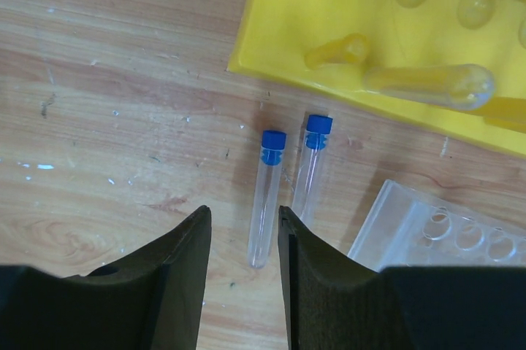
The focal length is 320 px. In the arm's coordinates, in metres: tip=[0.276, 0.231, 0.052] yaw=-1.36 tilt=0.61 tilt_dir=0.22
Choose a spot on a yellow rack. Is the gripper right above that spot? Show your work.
Yellow rack: at (418, 44)
Going straight down, the gripper lands at: (247, 191)
Gap right in the picture ≈ 0.081 m
Gap up in the picture ≈ 0.078 m
Picture right, in the arm's axes = (cos(yaw), sin(yaw)) = (cos(-1.36), sin(-1.36)) = (0.209, -0.978)
Picture up, in the arm's axes = (-sin(yaw), cos(yaw)) = (0.978, 0.209)
Move = gap right × picture right + gap up × picture up = 0.081 × (0.209, -0.978) + 0.078 × (0.978, 0.209) = (0.093, -0.063) m
Target = tip + move = (0.276, 0.231) + (0.093, -0.063) = (0.369, 0.168) m
Length of the move = √(0.093² + (-0.063)²) = 0.112 m
Lined up (within 0.02 m)? 0.112 ≥ 0.02, so no
